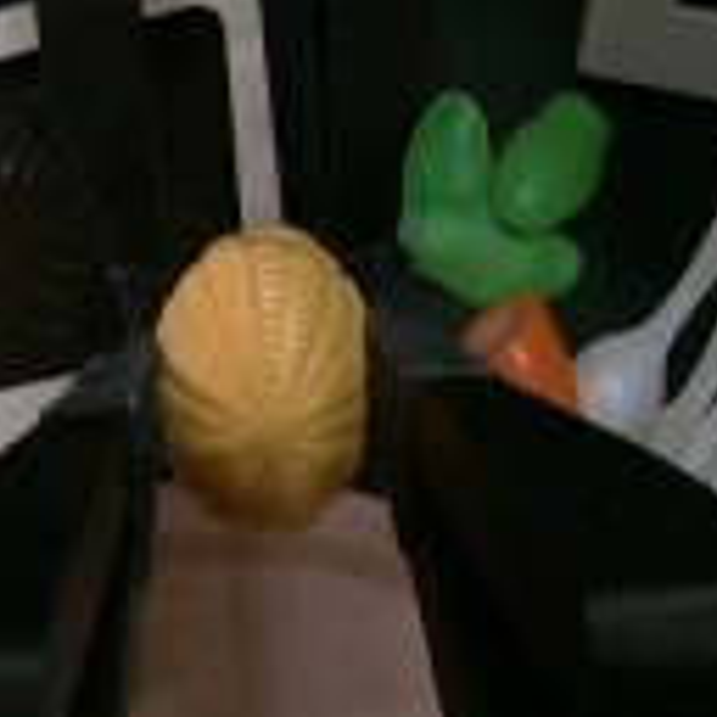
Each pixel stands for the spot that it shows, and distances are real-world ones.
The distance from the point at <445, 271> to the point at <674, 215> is 3.2 in.
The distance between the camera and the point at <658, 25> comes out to 12.3 in.
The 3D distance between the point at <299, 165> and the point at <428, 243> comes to 2.4 in.
